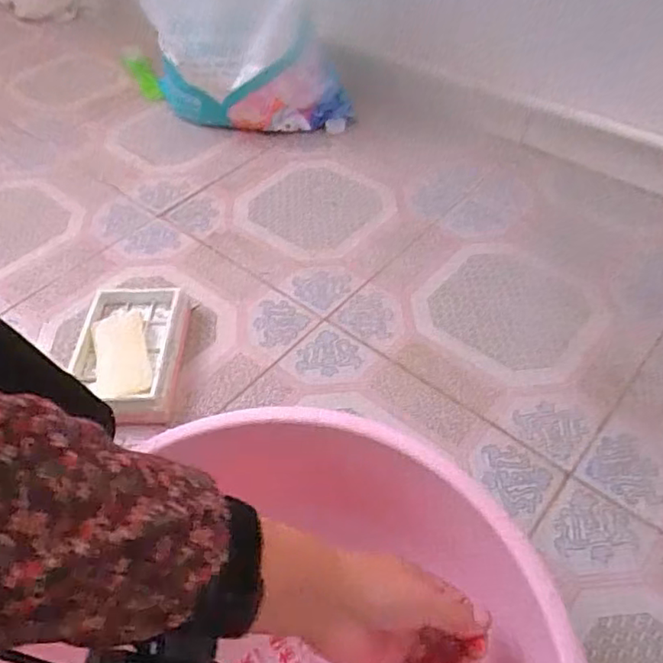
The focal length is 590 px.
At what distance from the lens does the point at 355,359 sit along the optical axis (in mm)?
644

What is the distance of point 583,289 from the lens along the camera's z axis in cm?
69.2

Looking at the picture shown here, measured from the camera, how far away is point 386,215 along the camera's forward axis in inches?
31.24

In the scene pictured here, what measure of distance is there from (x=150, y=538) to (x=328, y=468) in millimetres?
205

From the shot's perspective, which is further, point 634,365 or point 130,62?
point 130,62

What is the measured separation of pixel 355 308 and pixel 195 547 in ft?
1.434

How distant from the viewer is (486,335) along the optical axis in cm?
65.7

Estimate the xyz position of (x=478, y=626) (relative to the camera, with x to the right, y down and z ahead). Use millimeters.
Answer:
(91, 183, 369)

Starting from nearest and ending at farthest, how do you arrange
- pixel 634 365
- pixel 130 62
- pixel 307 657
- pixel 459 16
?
pixel 307 657 < pixel 634 365 < pixel 459 16 < pixel 130 62

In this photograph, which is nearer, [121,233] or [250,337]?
[250,337]

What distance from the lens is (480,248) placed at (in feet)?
2.454

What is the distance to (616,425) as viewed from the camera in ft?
1.866

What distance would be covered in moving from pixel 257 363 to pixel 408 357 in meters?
0.164

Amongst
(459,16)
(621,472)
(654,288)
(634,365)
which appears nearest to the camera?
(621,472)

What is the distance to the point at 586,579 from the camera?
19.19 inches

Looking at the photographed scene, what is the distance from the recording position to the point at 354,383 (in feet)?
2.043

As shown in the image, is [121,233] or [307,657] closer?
[307,657]

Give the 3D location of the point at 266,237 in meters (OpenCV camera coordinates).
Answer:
(-0.086, -0.124, 0.789)

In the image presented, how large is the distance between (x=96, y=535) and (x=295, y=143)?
76.7cm

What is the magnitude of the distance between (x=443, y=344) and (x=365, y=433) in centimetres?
24.5

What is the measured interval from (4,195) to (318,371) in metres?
0.559

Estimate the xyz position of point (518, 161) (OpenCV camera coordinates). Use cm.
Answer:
(26.9, -24.5, 85.8)

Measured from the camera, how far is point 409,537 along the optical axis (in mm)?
438
